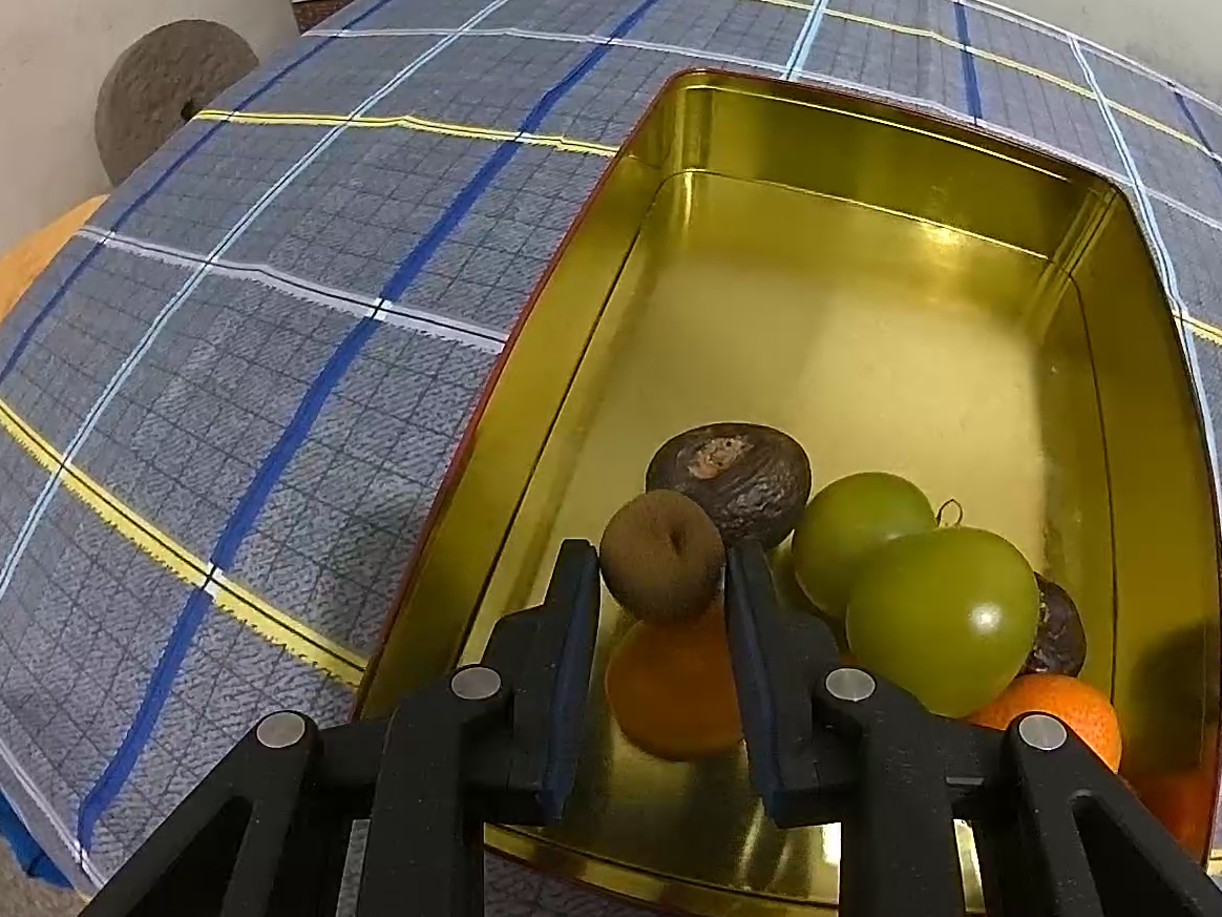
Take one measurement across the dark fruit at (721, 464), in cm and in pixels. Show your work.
Real size ≈ 3.6 cm
Opposite edges: (679, 434), (798, 519)
Apparent size = √((798 − 679)² + (519 − 434)²) = 146 px
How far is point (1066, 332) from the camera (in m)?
0.208
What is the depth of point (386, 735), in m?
0.066
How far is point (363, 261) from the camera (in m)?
0.226
